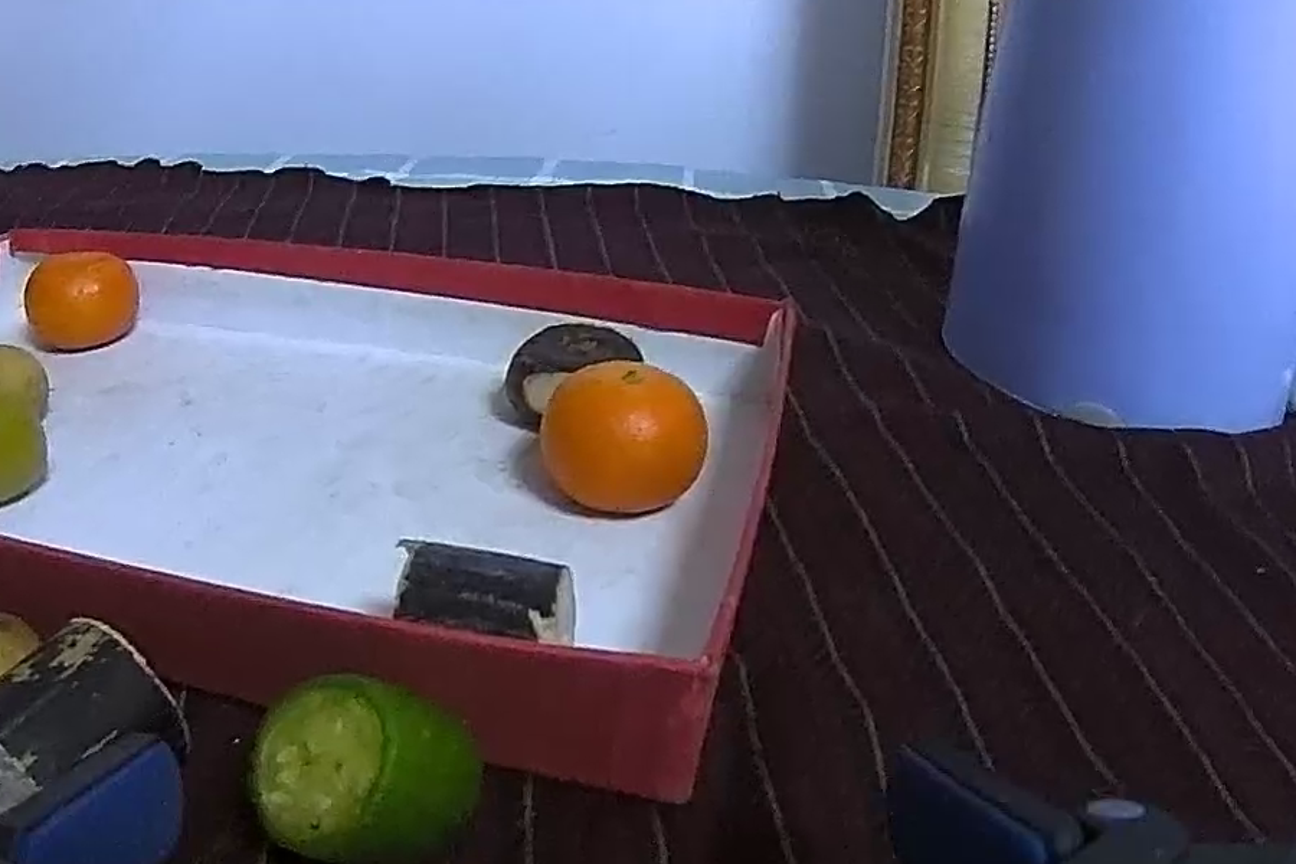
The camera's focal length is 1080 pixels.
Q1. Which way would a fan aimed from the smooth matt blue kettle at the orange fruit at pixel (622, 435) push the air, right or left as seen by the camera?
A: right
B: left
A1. B

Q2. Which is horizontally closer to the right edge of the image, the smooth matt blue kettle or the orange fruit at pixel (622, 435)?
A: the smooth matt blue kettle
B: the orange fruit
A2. A

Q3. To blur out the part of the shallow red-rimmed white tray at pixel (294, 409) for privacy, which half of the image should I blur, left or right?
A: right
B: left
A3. B

